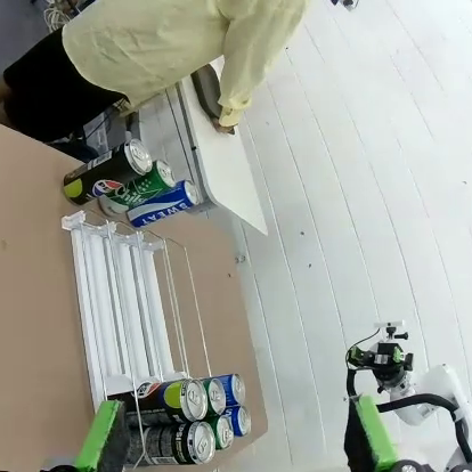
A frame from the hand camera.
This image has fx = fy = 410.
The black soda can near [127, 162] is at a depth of 57.4 cm.
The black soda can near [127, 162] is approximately 5.6 cm in width.
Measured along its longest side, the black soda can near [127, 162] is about 14.2 cm.
